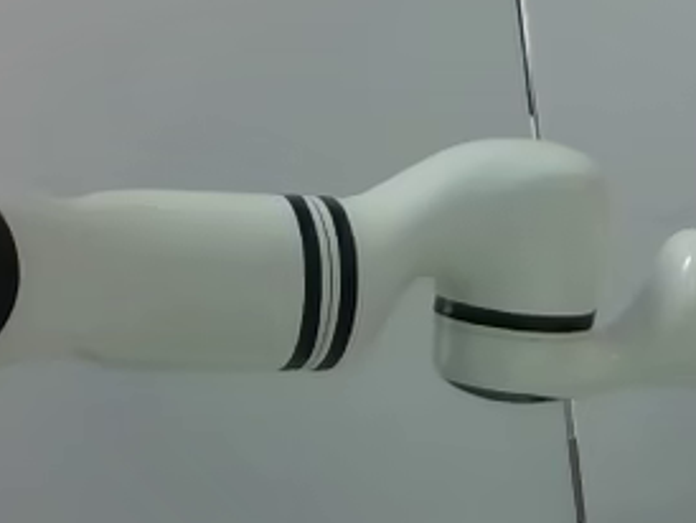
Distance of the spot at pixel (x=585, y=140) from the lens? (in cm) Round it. 86 cm
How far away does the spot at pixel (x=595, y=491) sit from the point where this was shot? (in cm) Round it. 84 cm
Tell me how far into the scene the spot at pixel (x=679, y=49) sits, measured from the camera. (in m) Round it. 0.86 m
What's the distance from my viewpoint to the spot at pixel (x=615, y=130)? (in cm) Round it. 86 cm
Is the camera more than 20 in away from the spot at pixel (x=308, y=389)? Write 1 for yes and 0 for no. 1
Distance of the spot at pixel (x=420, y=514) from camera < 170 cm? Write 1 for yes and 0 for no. 1
